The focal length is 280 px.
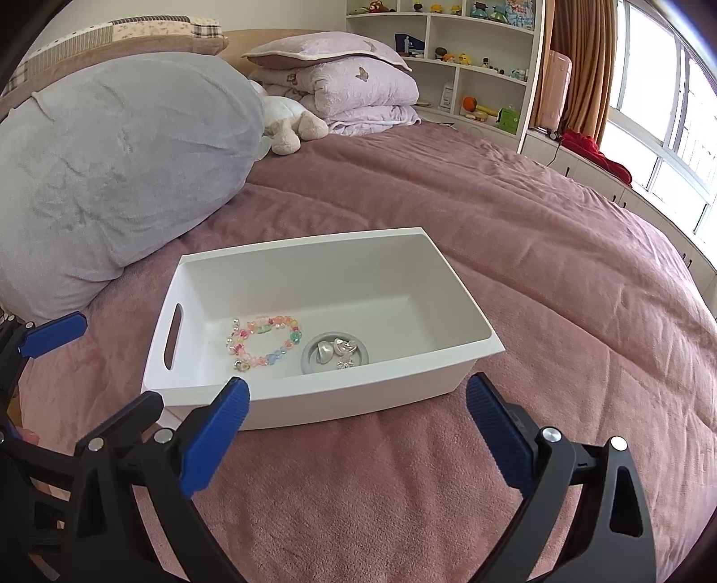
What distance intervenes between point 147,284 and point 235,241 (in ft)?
0.575

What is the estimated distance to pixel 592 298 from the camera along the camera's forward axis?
1.097 ft

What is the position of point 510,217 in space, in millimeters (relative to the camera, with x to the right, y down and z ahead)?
(300, -160, 471)

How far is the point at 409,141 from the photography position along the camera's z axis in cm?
88.9

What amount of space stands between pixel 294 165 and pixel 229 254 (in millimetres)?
453

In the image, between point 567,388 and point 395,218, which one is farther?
point 395,218

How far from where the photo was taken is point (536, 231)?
44.4 centimetres

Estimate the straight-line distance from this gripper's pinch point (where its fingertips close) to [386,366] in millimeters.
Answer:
60

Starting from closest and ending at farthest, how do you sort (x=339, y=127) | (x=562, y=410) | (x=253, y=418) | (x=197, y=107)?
(x=253, y=418), (x=562, y=410), (x=197, y=107), (x=339, y=127)

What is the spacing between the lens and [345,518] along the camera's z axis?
174 millimetres

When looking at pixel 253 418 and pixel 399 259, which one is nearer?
pixel 253 418

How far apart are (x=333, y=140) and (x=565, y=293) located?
69.0 centimetres

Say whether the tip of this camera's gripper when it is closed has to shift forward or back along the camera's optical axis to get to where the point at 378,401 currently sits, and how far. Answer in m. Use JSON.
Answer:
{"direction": "forward", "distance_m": 0.100}

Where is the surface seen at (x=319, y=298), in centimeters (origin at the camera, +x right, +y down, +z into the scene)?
(-4.9, 0.1, 34.3)

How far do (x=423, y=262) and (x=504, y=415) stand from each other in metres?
0.253

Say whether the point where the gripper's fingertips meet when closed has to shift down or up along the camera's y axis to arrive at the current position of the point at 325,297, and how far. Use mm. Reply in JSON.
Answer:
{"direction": "up", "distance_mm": 38}

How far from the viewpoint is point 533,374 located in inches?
10.55

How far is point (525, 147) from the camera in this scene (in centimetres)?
123.6

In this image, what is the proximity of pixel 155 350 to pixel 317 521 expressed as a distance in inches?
7.72

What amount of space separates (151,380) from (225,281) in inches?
5.97

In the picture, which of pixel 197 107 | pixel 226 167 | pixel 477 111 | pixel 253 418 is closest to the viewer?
pixel 253 418

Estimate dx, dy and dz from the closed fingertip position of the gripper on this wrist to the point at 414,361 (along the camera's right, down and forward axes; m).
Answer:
(0.038, 0.008, 0.060)

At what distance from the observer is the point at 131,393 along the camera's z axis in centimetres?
23.0

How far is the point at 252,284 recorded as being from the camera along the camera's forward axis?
30.5 cm

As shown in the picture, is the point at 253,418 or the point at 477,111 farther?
the point at 477,111

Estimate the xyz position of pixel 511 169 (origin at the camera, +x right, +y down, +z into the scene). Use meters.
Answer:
(0.536, -0.452, 0.780)

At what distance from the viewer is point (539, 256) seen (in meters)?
0.394
